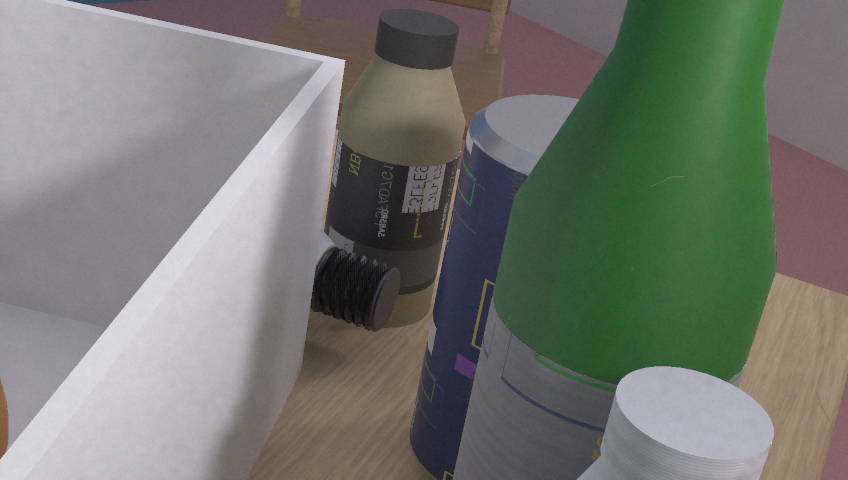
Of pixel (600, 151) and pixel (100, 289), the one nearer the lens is pixel (600, 151).
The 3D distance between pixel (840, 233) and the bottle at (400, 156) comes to 110.1 in.
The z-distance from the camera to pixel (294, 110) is 14.2 in.
